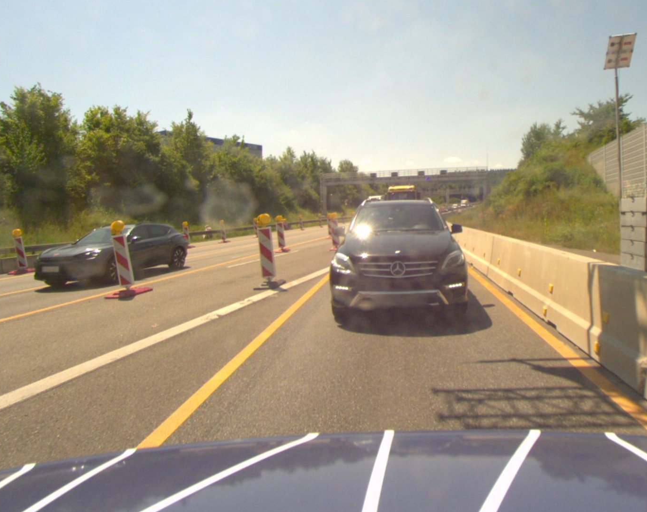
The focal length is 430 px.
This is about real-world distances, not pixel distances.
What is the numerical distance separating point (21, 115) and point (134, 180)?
338 inches

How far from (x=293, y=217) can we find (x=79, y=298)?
50527 mm

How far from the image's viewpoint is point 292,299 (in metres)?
8.69

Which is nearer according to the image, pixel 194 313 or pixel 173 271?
pixel 194 313

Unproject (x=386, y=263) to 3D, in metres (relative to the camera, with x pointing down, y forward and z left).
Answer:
(0.09, 5.81, -0.90)

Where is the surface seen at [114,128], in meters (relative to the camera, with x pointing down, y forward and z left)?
(-11.32, 40.10, 17.79)

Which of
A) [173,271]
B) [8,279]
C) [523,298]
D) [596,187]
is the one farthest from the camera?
[596,187]

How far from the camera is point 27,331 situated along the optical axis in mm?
7717

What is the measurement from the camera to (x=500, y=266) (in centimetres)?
788

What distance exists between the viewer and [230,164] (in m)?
51.6

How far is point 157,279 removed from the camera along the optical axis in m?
13.2

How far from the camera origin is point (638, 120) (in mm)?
39562

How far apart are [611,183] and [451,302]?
29.3 metres

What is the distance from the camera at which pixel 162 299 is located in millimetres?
9646

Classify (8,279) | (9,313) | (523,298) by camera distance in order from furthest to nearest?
(8,279), (9,313), (523,298)

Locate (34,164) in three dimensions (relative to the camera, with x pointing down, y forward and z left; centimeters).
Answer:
(-607, 3071, 1820)

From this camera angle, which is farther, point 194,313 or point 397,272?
point 194,313

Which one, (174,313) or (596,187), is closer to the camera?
(174,313)

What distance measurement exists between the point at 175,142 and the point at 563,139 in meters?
41.2

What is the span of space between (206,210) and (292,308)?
132 feet

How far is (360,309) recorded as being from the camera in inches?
225

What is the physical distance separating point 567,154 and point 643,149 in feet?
44.6

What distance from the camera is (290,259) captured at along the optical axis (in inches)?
642
